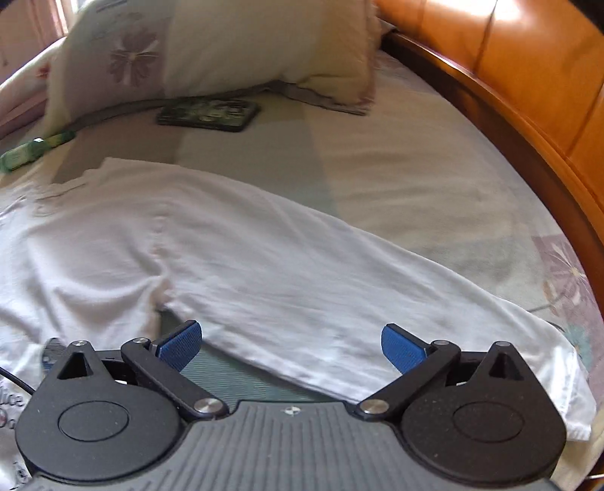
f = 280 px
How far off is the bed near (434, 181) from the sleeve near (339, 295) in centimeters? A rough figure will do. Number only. 19
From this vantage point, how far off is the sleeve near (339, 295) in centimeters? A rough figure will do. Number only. 21
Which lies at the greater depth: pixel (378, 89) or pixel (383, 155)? pixel (378, 89)
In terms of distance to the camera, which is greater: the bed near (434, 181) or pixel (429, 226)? bed near (434, 181)
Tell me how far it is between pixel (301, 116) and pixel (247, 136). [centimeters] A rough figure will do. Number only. 9
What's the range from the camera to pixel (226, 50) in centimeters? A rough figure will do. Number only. 33
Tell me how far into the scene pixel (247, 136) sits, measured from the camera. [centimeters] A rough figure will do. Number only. 34
